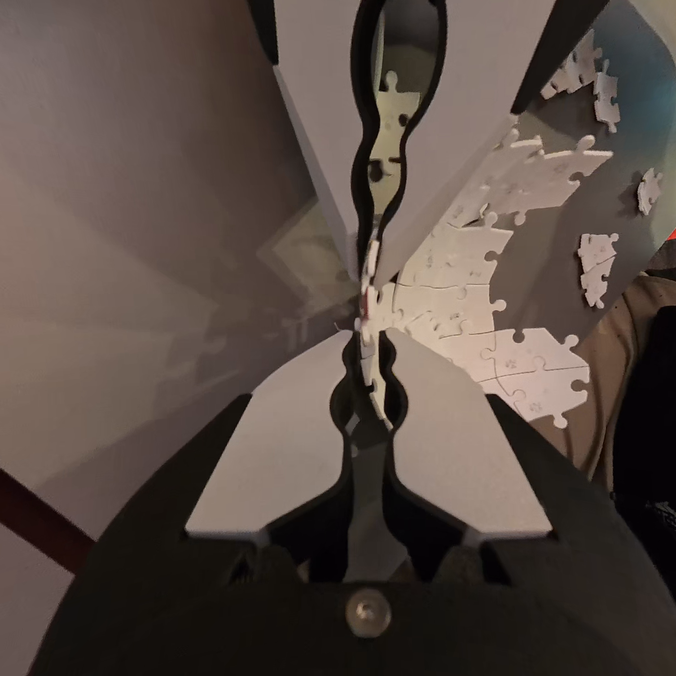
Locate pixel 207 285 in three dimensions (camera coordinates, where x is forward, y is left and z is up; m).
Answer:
(0.128, 0.043, 0.016)

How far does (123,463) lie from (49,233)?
70mm

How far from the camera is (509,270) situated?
19.9 cm

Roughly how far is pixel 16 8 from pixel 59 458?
0.387 feet

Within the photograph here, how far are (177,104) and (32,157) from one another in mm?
42

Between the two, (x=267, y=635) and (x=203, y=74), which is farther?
(x=203, y=74)

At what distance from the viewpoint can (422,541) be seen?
0.217 ft

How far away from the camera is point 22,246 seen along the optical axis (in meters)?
0.107

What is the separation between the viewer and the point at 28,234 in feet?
0.354

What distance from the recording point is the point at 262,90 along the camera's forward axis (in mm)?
134

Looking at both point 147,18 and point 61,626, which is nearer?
point 61,626

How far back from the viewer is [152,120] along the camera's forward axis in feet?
0.393

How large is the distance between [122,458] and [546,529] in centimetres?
12.0

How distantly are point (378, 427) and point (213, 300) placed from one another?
0.088m

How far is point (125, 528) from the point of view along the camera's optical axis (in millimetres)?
65

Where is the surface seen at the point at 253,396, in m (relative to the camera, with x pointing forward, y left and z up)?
(0.095, 0.021, -0.016)

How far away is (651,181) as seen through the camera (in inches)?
10.47

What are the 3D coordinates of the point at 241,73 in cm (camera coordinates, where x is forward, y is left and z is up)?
(13.1, 3.1, 8.7)

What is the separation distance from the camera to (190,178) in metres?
0.125

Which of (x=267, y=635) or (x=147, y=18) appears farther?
(x=147, y=18)

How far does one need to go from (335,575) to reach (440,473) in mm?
118
